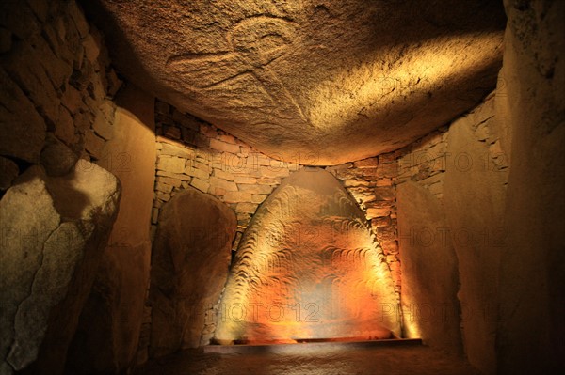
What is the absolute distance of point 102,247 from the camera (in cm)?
174

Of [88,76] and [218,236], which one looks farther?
[218,236]

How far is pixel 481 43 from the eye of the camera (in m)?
2.22

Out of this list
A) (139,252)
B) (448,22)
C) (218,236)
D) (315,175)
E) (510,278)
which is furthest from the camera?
(315,175)

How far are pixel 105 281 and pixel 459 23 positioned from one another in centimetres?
314

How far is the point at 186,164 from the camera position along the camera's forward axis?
11.3ft

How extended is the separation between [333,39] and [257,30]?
55 centimetres

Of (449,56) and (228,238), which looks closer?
(449,56)

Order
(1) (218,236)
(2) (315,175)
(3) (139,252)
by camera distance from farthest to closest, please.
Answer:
(2) (315,175) > (1) (218,236) > (3) (139,252)

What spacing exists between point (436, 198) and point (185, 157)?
118 inches

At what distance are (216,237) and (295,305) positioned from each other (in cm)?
134

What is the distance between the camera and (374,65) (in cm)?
243

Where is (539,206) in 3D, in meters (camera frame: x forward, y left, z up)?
(1.30, -1.12, -0.08)

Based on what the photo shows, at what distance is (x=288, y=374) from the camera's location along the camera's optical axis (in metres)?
2.74

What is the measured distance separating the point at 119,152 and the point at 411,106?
9.21 feet

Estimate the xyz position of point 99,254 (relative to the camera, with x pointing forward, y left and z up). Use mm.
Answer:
(1732, 1068, -390)

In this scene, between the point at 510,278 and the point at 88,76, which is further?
the point at 88,76

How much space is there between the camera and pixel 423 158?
3.77 m

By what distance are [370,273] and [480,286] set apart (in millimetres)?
1399

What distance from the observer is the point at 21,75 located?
1377mm

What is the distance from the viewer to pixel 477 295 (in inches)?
112

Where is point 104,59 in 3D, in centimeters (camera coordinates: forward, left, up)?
(234, 140, 101)

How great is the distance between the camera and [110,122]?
2.46 metres
